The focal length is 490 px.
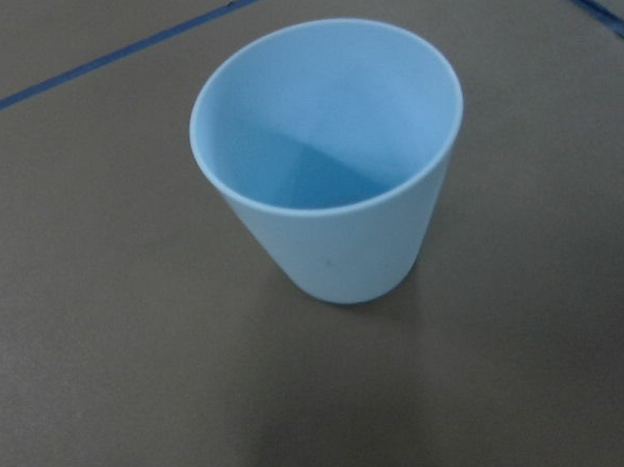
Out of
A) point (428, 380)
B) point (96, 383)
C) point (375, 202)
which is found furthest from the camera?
point (96, 383)

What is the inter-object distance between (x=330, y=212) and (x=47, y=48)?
29.9 centimetres

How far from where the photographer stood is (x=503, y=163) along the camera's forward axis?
21.9cm

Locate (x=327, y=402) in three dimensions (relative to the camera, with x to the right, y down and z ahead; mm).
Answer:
(6, 62, 179)

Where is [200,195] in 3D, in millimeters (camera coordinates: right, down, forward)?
(-55, -19, 239)

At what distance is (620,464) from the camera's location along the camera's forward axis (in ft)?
0.51

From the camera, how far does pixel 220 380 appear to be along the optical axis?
0.624 ft

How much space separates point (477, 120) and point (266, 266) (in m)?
0.12

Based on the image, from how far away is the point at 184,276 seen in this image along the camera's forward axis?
217mm

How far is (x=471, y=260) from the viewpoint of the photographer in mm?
197

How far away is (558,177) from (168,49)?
0.23m

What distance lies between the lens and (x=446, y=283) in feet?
0.64

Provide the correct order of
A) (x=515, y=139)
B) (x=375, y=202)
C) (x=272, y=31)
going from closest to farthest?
(x=375, y=202) < (x=515, y=139) < (x=272, y=31)

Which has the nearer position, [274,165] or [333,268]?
[333,268]

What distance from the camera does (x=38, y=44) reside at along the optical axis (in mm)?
331

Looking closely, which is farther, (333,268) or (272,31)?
(272,31)

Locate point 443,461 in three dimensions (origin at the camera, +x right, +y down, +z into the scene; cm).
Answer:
(4.4, 7.6, 16.3)

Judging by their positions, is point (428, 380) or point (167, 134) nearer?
point (428, 380)

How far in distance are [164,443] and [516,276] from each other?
148 mm

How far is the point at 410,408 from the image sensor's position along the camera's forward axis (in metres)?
0.17

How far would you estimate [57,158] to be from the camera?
27.0 centimetres

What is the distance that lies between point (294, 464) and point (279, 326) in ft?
0.17

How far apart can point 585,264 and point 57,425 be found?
21.6cm
